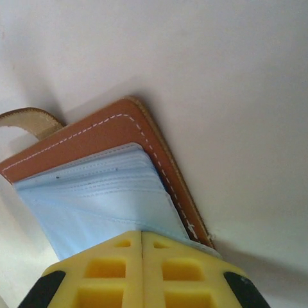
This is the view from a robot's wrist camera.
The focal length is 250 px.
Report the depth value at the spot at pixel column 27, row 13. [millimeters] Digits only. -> 81
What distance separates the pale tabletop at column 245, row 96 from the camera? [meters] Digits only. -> 0.056
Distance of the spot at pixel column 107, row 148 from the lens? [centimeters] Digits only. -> 8.2
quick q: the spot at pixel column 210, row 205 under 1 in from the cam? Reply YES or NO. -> NO
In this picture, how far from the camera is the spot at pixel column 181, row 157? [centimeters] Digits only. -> 7.3
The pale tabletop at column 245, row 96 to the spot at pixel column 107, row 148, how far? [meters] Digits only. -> 0.045
